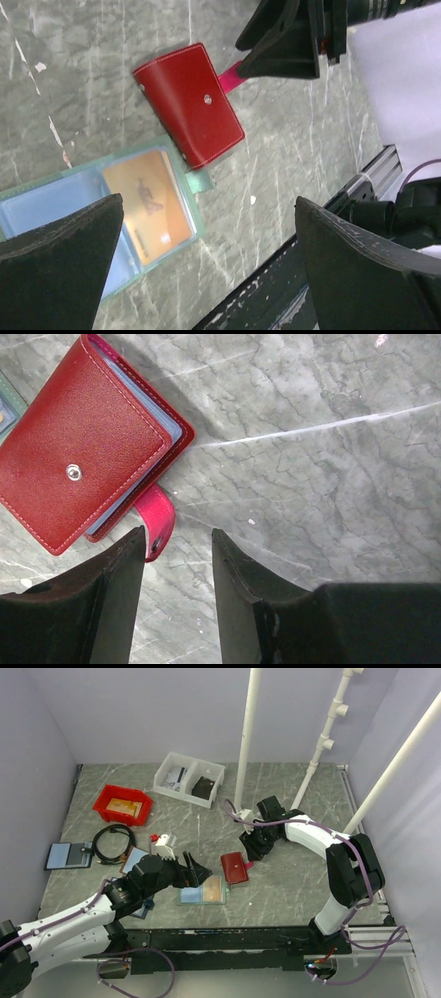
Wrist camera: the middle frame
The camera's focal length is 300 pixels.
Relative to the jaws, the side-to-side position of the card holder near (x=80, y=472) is 5.0cm left.
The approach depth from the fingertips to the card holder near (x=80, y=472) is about 2.7cm.
